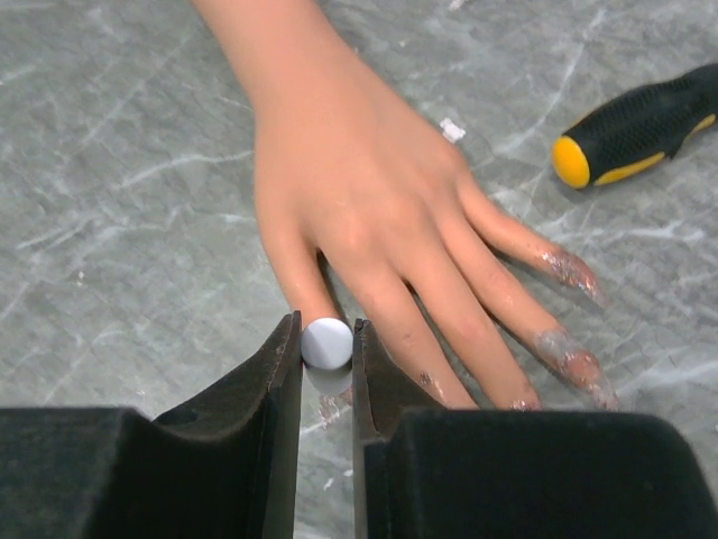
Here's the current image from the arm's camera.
The actual distance between the black-and-yellow screwdriver at (x=672, y=106) and pixel (x=339, y=119) is close to one hundred twenty-two millimetres.
The 3D distance between the round white brush cap at (x=327, y=340) and pixel (x=427, y=221) comes to sixty-six millimetres.
Relative to the camera, the black-and-yellow screwdriver at (x=672, y=106) sits at a depth of one hundred seventy-eight millimetres.
The range from the camera to the round white brush cap at (x=327, y=340) is one hundred thirty-five millimetres.
Straight-line distance, pixel (x=493, y=55) to pixel (x=706, y=152): ninety-eight millimetres.
From the viewpoint of this photo, pixel (x=339, y=119) is one hundred eighty-four millimetres away.
The distance of pixel (x=479, y=375) from pixel (x=30, y=221) is about two hundred twenty-two millimetres.
